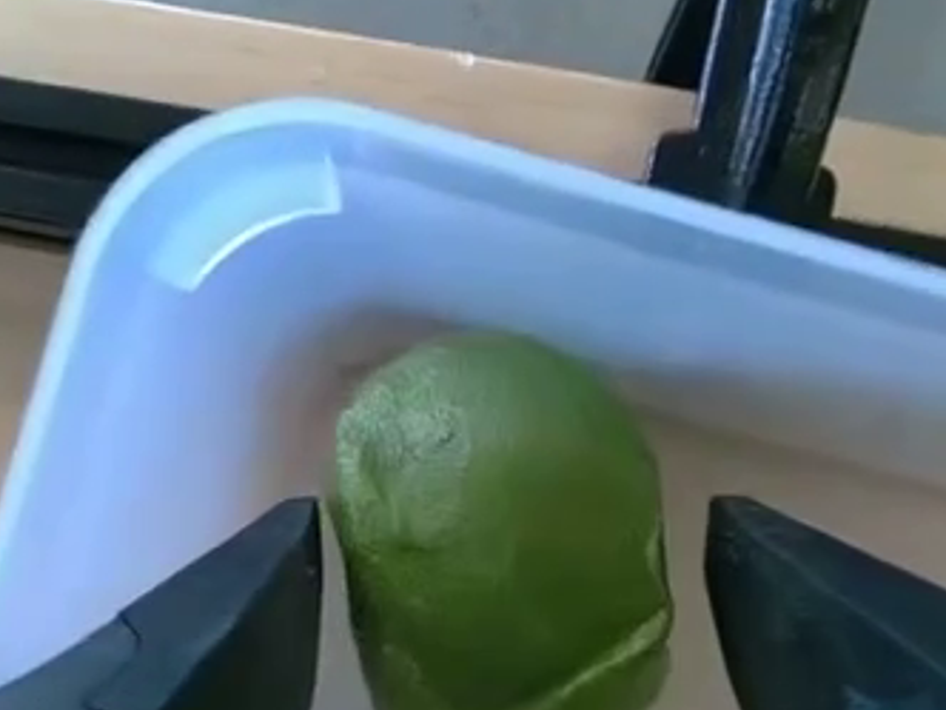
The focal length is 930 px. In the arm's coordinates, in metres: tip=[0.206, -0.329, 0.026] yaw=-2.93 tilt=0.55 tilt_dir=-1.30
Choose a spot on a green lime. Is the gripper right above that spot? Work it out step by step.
Green lime: at (494, 503)
Spot straight below the gripper: (536, 537)
Error right in the picture: about -0.004 m
Error up in the picture: about 0.004 m
Picture right, in the arm's axes = (cos(yaw), sin(yaw)) = (cos(-2.93), sin(-2.93)) = (-0.978, -0.210)
Picture up, in the arm's axes = (-sin(yaw), cos(yaw)) = (0.210, -0.978)
Move = error right * picture right + error up * picture up = -0.004 * (-0.978, -0.210) + 0.004 * (0.210, -0.978) = (0.005, -0.003) m
Target = tip + move = (0.206, -0.329) + (0.005, -0.003) = (0.211, -0.332) m
Distance to move = sqrt(0.005^2 + (-0.003)^2) = 0.006 m
Lined up (within 0.02 m)? 0.006 < 0.02, so yes
